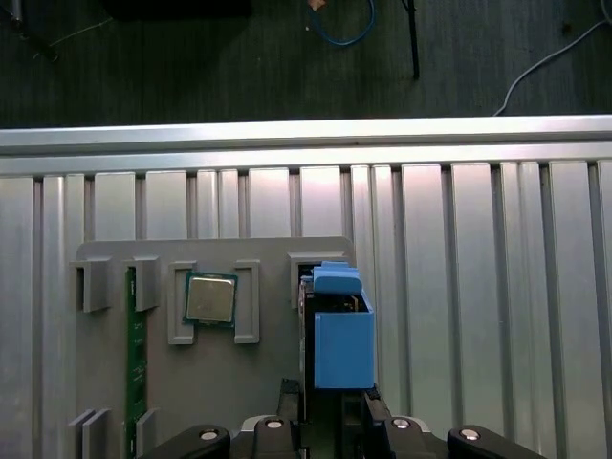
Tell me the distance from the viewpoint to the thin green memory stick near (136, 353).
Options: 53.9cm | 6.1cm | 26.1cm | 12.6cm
26.1cm
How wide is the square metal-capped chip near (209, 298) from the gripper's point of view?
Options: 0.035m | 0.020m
0.035m
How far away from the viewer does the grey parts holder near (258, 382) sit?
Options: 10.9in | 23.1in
10.9in
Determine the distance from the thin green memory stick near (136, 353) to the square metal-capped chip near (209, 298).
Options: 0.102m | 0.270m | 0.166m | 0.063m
0.063m
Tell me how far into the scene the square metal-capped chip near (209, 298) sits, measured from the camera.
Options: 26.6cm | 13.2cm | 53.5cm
26.6cm
